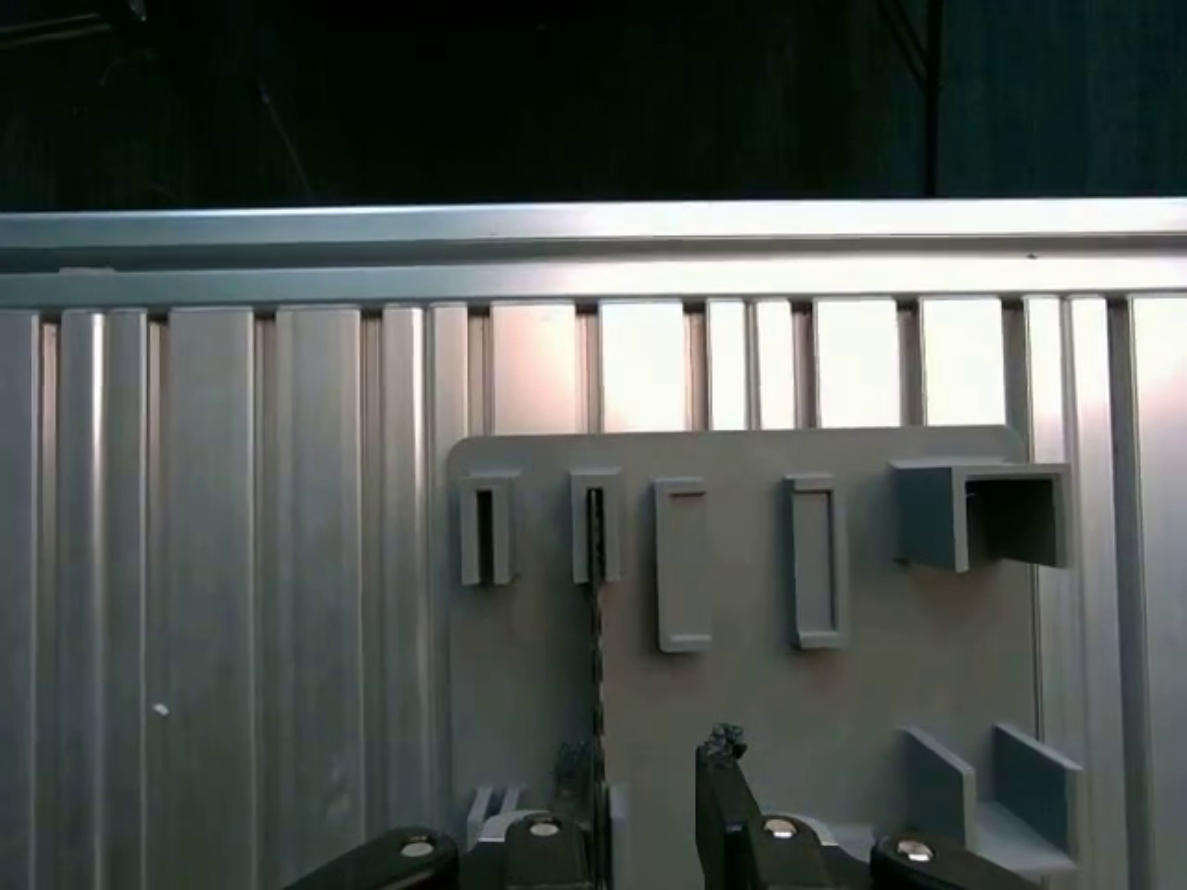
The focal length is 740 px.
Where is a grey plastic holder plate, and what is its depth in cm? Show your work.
Pixel: (765, 607)
Edges: (451, 665), (1035, 653)
Span in the image = sqrt((1035 - 451)**2 + (665 - 653)**2) = 584 px
True span ~ 21.0 cm
Distance from the camera = focal length * true span / span in the image = 740 * 21.0 / 584 = 26.6 cm
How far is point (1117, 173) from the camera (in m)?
1.11
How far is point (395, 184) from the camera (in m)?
1.09
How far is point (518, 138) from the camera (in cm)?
109.2
